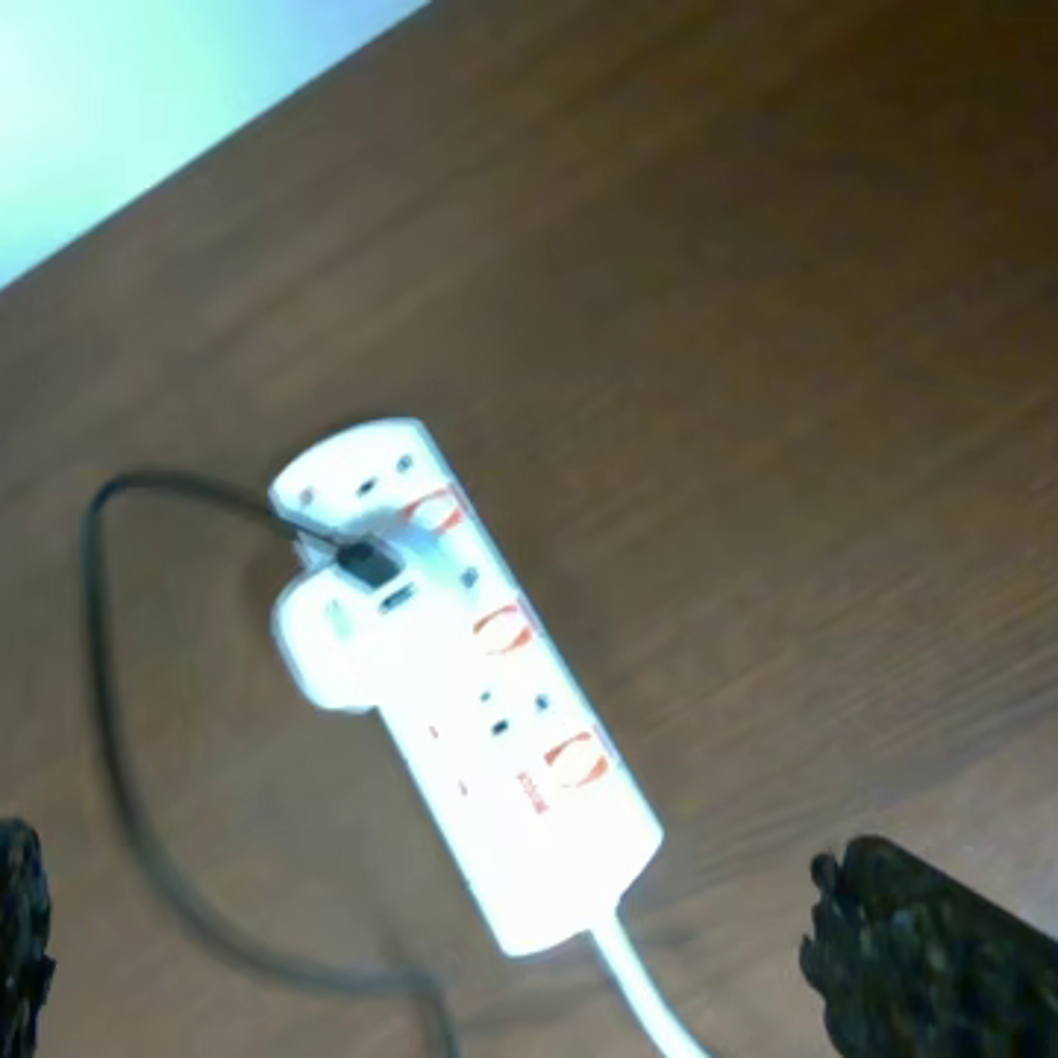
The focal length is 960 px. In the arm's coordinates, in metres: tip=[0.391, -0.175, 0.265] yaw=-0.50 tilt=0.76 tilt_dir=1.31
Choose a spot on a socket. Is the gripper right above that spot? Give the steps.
Socket: pixel (433, 650)
Going straight down, the gripper lands at: (610, 843)
Error right in the picture ≈ -0.059 m
Error up in the picture ≈ 0.066 m
Picture right, in the arm's axes = (cos(yaw), sin(yaw)) = (cos(-0.50), sin(-0.50)) = (0.878, -0.479)
Picture up, in the arm's axes = (-sin(yaw), cos(yaw)) = (0.479, 0.878)
Move = error right · picture right + error up · picture up = -0.059 · (0.878, -0.479) + 0.066 · (0.479, 0.878) = (-0.020, 0.086) m
Target = tip + move = (0.391, -0.175) + (-0.020, 0.086) = (0.371, -0.089) m
Length of the move = √((-0.020)² + 0.086²) = 0.088 m
Lined up (within 0.02 m)? 0.088 ≥ 0.02, so no
